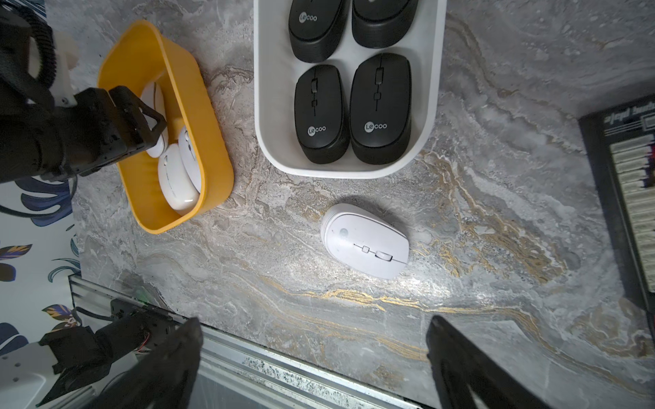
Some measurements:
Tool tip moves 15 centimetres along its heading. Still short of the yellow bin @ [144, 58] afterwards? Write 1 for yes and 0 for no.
1
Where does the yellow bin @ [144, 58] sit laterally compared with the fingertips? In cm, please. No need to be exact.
Estimate: 26 centimetres to the left.
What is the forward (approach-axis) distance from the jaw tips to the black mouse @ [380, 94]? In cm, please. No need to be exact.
The black mouse @ [380, 94]: 17 centimetres.
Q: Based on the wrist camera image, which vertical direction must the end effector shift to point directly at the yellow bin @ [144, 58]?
Up.
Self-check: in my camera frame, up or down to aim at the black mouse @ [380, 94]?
It's up.
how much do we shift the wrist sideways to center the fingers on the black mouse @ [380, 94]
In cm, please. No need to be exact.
Estimate: 6 centimetres to the right.
